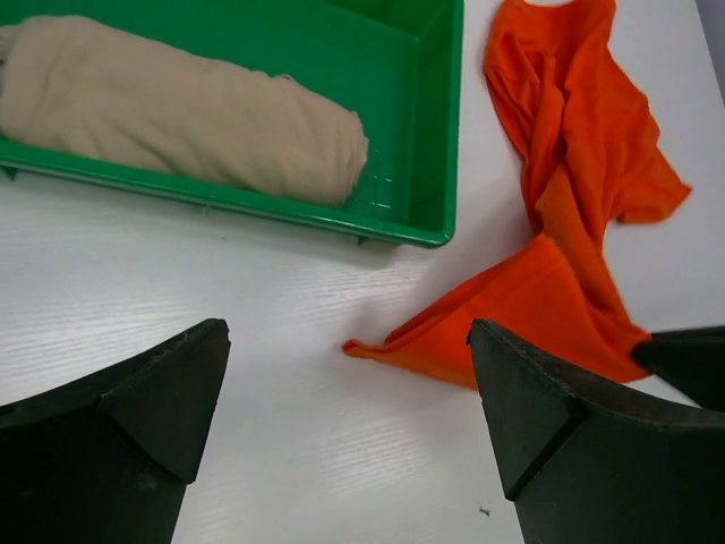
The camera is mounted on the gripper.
**Question:** How far away does the plain beige-tan cloth t-shirt at (182, 119) sit from the point where this was shot?
Options: 185.2 centimeters | 99.7 centimeters | 28.9 centimeters | 53.6 centimeters
**Answer:** 28.9 centimeters

**Question:** Compute the norm of the vector from the spot at (210, 130) to the plain beige-tan cloth t-shirt at (182, 119).
Options: 3.4 centimeters | 1.8 centimeters
**Answer:** 1.8 centimeters

**Question:** camera to the spot at (210, 130) distance pls
Options: 17.4 centimeters | 49.7 centimeters | 84.1 centimeters | 29.4 centimeters
**Answer:** 29.4 centimeters

**Question:** Distance from camera: which is greater, the spot at (136, 19) or the green plastic tray at (408, 68)?
Options: the spot at (136, 19) | the green plastic tray at (408, 68)
**Answer:** the green plastic tray at (408, 68)

**Question:** The spot at (527, 43) is how far from the green plastic tray at (408, 68)?
Options: 15.9 centimeters | 4.1 centimeters | 8.0 centimeters
**Answer:** 15.9 centimeters

**Question:** Need depth of the spot at (527, 43) from the camera.
Options: 19.4 centimeters | 30.8 centimeters | 48.9 centimeters
**Answer:** 48.9 centimeters

**Question:** what depth is the spot at (409, 146) at
Options: 11.6 centimeters | 22.0 centimeters | 6.1 centimeters | 41.8 centimeters
**Answer:** 41.8 centimeters

